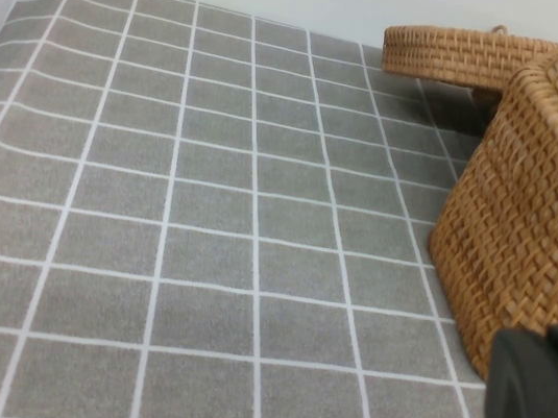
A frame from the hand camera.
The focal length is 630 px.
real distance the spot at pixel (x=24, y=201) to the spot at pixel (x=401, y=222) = 10.8 inches
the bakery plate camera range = Bakery plate not visible
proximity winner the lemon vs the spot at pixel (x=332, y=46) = No lemon visible
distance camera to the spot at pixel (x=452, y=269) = 17.1 inches
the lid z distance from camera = 20.8 inches
